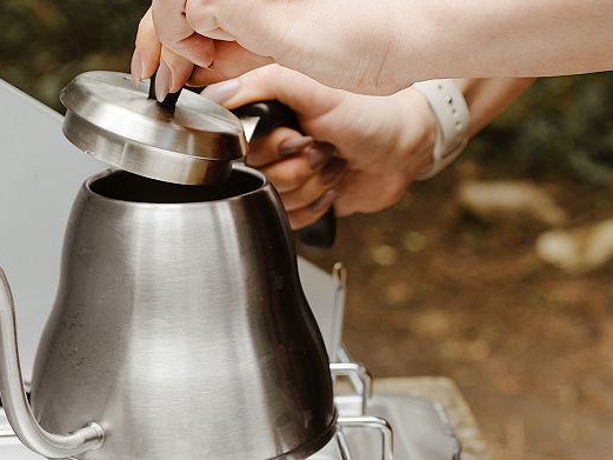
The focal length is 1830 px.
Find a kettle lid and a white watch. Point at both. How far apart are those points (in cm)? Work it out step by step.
Kettle lid: pixel (152, 130), depth ~ 82.7 cm
White watch: pixel (445, 122), depth ~ 113.3 cm
Offset across the image ~ 17.5 cm
Depth offset = 113.3 - 82.7 = 30.6 cm
Total distance = sqrt(offset across the image**2 + depth offset**2) = sqrt(17.5**2 + 30.6**2) = 35.3 cm
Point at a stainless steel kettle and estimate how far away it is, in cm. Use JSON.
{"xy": [168, 335], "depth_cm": 83.2}
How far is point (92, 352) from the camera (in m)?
0.845
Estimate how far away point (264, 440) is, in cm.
84.2
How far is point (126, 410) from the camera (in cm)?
83.3
